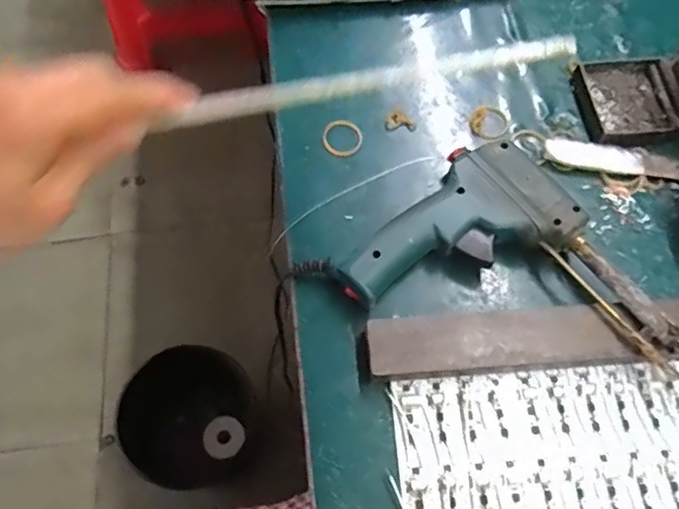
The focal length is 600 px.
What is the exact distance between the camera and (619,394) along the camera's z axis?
0.353 metres

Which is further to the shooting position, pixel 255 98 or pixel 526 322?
pixel 526 322

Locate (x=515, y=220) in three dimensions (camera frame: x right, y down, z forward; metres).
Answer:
(0.110, -0.021, 0.372)

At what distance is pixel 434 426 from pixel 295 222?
0.157 m

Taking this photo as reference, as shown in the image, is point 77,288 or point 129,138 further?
point 77,288

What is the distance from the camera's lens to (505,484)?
33.2 cm

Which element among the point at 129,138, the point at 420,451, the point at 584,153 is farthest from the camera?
the point at 584,153

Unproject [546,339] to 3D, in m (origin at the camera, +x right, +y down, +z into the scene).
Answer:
(0.122, 0.050, 0.351)

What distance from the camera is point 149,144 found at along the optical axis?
3.843 feet

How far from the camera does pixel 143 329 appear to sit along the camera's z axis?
3.748 ft

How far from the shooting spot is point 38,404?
1095 millimetres

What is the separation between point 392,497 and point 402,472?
14mm

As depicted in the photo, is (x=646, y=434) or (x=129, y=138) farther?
(x=646, y=434)

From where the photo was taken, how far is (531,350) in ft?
1.139

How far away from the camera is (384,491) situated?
1.085 feet

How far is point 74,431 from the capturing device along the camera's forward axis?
110.3 cm

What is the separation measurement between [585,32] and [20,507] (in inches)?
46.05

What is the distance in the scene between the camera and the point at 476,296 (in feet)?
1.269

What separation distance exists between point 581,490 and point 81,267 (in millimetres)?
1014

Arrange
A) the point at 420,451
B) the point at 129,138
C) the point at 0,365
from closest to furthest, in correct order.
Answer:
the point at 129,138
the point at 420,451
the point at 0,365

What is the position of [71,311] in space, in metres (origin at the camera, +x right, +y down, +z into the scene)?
(-0.499, 0.106, 1.107)

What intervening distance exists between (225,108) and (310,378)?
6.50 inches

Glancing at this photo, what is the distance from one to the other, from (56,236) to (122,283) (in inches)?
6.04
